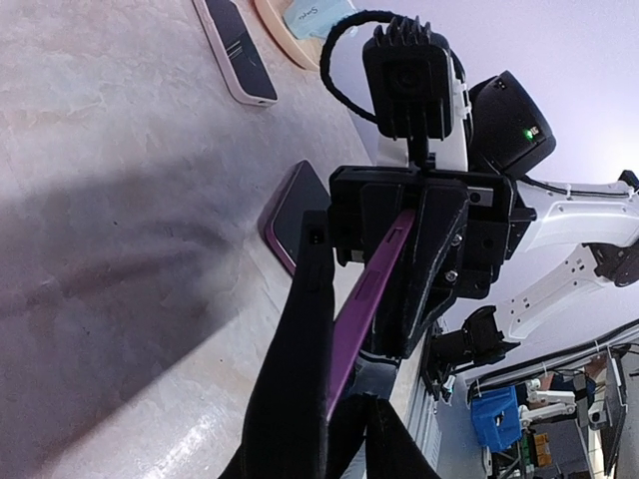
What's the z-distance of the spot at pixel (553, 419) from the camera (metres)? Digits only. 1.120
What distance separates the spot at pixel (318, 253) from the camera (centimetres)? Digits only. 11.0
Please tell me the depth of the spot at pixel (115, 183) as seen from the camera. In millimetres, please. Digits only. 162
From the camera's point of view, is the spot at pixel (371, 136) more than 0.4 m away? yes
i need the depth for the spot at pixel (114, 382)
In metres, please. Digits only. 0.126
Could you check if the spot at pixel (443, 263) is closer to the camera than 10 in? yes
